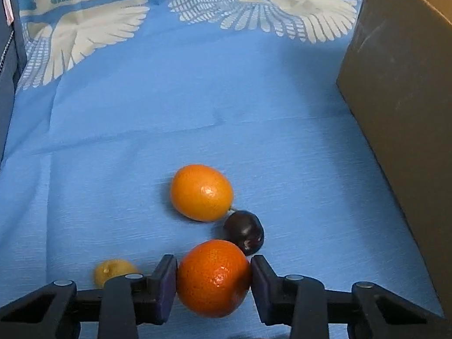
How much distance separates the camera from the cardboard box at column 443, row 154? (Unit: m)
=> 0.175 meters
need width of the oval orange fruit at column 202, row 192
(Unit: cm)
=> 4.1 centimeters
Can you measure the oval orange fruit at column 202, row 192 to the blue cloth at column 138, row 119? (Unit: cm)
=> 10.4 centimeters
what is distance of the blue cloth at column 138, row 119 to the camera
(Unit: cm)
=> 26.4 centimeters
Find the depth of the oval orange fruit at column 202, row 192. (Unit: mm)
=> 200 millimeters
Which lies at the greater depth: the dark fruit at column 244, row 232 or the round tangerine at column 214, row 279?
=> The dark fruit
